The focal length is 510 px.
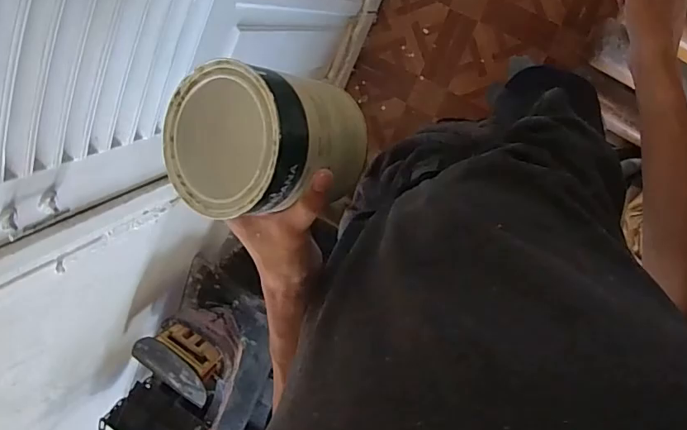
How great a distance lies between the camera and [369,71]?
1.400 metres

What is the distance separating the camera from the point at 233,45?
0.762 m

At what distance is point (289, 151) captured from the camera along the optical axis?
0.331 meters

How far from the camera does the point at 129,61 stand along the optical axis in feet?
1.779

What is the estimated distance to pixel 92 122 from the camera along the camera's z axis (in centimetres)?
53.7

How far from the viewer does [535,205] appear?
0.365 metres

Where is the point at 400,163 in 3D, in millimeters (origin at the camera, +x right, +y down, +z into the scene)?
(63, -57, 560)

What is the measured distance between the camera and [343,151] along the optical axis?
386 mm

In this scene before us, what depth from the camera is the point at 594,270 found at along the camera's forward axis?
301mm

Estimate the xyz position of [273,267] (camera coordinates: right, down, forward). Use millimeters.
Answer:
(-56, 43, 412)

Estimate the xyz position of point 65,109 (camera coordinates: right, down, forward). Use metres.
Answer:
(-0.300, -0.100, 0.480)

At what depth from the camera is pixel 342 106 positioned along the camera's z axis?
39.4cm
